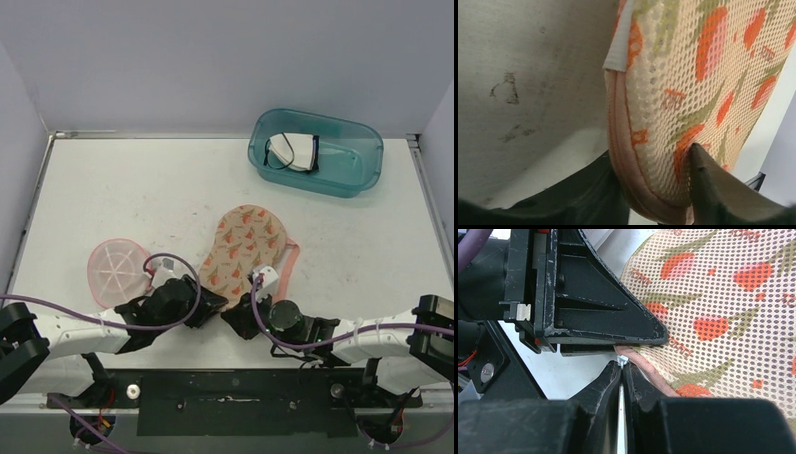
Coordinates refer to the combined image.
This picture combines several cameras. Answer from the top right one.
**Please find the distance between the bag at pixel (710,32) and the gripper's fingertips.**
~62 mm.

